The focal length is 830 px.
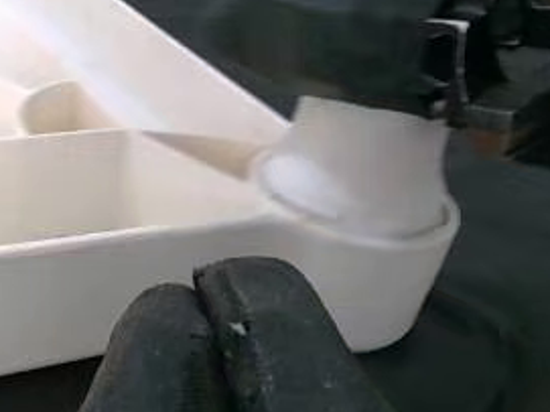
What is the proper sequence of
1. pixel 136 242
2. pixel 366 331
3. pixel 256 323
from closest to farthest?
pixel 256 323 → pixel 136 242 → pixel 366 331

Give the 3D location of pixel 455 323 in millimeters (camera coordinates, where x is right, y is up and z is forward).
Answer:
(53, -35, 259)

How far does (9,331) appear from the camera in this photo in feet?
0.548

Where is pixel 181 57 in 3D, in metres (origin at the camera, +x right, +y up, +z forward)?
(-0.032, 0.050, 0.279)

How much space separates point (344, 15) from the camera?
0.604 ft

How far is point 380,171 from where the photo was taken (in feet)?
0.669

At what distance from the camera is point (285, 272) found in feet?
0.296

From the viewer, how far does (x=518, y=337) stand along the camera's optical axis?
0.262 m

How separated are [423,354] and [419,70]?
0.094m

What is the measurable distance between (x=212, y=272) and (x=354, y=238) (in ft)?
0.384

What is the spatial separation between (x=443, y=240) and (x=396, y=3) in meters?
0.063

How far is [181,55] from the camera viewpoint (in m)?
0.279

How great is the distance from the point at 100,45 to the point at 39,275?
172 millimetres

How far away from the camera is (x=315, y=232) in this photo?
20.0 centimetres

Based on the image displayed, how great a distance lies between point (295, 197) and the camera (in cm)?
20.6

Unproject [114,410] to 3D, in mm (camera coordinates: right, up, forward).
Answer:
(-13, -17, 67)

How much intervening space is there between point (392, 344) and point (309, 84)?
83 mm

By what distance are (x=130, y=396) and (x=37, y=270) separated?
104 millimetres

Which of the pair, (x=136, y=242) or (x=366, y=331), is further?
(x=366, y=331)

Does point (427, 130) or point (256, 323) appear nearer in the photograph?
point (256, 323)

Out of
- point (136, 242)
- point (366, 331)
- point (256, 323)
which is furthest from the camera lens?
point (366, 331)

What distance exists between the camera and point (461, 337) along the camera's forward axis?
10.03 inches
